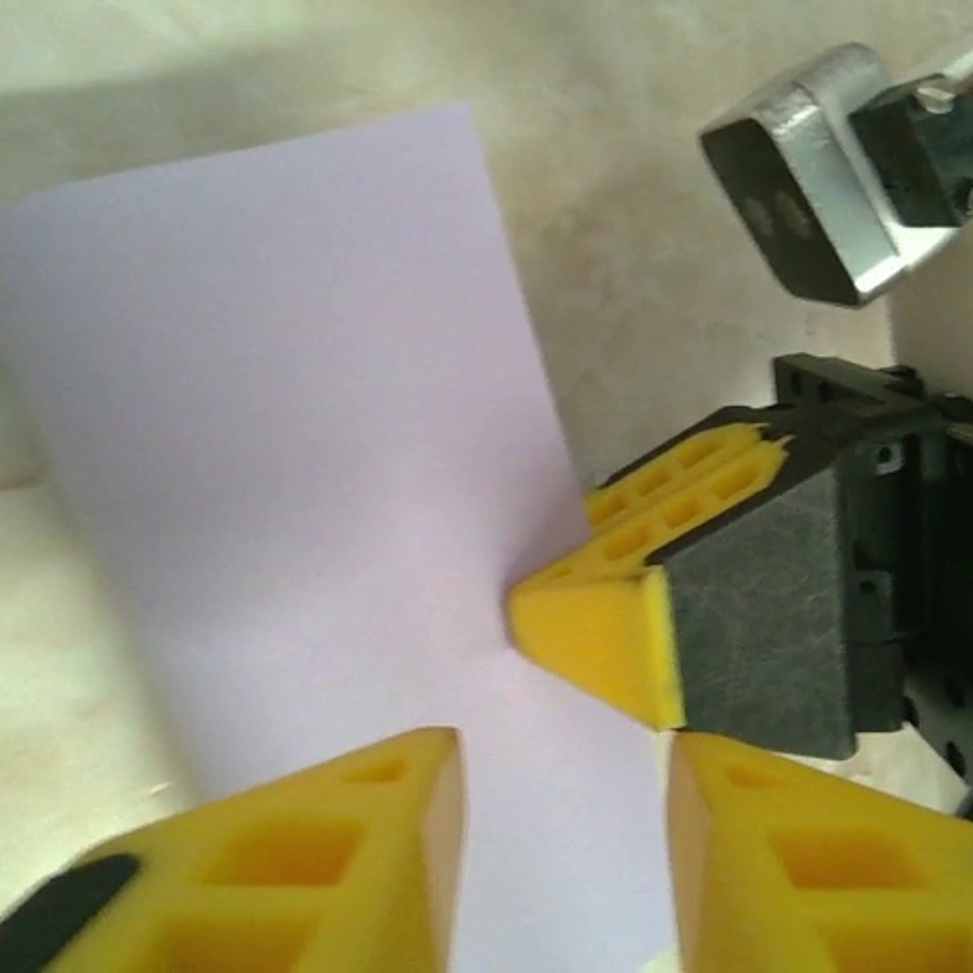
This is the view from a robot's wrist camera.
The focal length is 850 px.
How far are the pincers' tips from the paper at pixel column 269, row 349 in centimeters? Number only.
8.7

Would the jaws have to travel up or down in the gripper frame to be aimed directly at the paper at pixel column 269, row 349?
up

